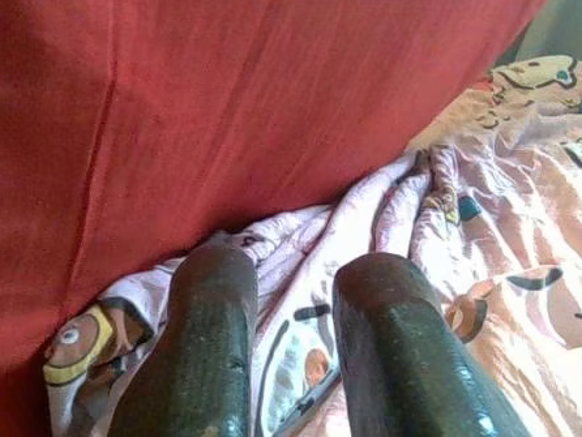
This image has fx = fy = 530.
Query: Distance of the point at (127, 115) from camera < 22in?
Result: Yes
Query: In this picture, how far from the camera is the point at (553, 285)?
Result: About 51.8cm
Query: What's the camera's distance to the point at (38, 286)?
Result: About 29.9cm
